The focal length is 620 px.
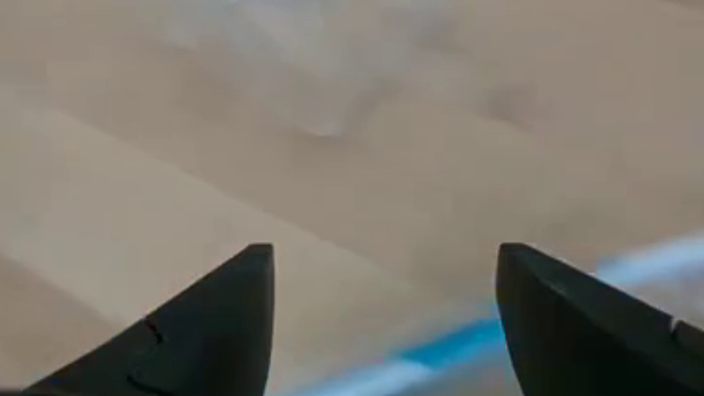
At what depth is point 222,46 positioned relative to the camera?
0.182m

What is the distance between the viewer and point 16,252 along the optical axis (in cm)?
18.3

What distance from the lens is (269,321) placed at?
0.098 meters

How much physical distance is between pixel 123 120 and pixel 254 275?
0.380ft

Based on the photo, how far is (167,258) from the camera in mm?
173

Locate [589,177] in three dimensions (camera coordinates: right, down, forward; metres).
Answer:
(0.059, -0.005, 0.156)

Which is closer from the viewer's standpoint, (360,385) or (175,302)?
(175,302)

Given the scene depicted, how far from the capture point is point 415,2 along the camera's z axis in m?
0.173

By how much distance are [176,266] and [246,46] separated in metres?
0.067

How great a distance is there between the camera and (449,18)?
0.170m

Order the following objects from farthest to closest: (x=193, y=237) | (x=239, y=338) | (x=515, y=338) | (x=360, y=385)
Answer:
(x=193, y=237) → (x=360, y=385) → (x=515, y=338) → (x=239, y=338)

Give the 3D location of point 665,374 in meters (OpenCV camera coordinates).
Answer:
(0.032, 0.018, 0.064)

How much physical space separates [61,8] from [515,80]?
0.487 feet

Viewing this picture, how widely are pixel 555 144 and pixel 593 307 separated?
0.086m

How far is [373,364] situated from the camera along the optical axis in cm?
15.7

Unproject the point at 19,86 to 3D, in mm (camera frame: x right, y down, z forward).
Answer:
(-110, -37, 195)

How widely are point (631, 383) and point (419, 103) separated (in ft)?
0.356

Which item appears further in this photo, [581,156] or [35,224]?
[35,224]

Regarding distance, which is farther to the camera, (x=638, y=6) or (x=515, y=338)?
(x=638, y=6)

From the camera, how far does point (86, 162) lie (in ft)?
0.605

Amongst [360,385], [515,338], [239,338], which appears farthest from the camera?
[360,385]

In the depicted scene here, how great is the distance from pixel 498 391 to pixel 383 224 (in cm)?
4.9

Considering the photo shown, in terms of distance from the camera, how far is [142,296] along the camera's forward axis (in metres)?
0.173
